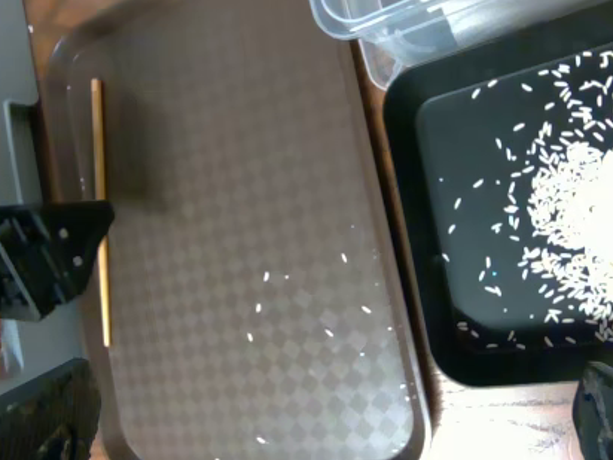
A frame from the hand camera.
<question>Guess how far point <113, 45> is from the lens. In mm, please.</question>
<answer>Looks like 438mm.</answer>
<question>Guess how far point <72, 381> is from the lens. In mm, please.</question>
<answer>Looks like 89mm.</answer>
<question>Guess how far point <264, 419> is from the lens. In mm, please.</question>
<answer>Looks like 372mm.</answer>
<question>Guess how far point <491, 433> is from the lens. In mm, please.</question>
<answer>Looks like 299mm.</answer>
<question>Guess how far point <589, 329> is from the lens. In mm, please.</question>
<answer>Looks like 273mm.</answer>
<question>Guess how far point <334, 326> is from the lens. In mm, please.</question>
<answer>Looks like 344mm.</answer>
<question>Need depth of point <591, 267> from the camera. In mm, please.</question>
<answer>Estimated at 271mm.</answer>
